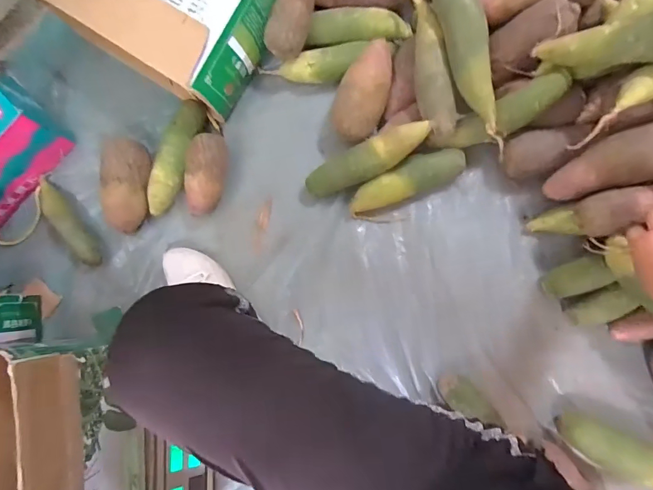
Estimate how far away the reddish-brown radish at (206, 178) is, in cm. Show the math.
Edge pixels: (209, 132), (202, 215)
True size: about 14.6 cm
Size in the image = sqrt((209 - 202)^2 + (215 - 132)^2) = 83 px
Focal length: about 410 px
Depth = focal length * true size / size in the image = 410 * 14.6 / 83 = 72.1 cm
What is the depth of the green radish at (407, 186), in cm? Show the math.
Edge pixels: (350, 201), (465, 158)
True size: about 20.6 cm
Size in the image = sqrt((465 - 350)^2 + (201 - 158)^2) = 123 px
Depth = focal length * true size / size in the image = 410 * 20.6 / 123 = 68.7 cm
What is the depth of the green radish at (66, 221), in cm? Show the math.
Edge pixels: (39, 182), (100, 264)
True size: about 19.1 cm
Size in the image = sqrt((100 - 39)^2 + (264 - 182)^2) = 102 px
Depth = focal length * true size / size in the image = 410 * 19.1 / 102 = 76.8 cm
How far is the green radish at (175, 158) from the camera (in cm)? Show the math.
Edge pixels: (195, 101), (152, 216)
True size: about 22.7 cm
Size in the image = sqrt((195 - 152)^2 + (216 - 101)^2) = 123 px
Depth = focal length * true size / size in the image = 410 * 22.7 / 123 = 75.7 cm
